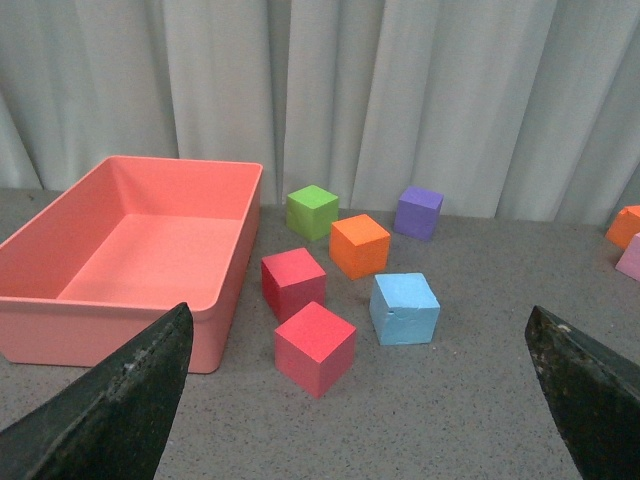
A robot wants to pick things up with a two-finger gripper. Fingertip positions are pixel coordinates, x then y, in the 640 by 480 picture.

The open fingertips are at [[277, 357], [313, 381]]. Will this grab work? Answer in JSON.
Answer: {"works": false, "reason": "too_narrow"}

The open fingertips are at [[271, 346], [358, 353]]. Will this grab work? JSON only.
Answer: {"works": true}

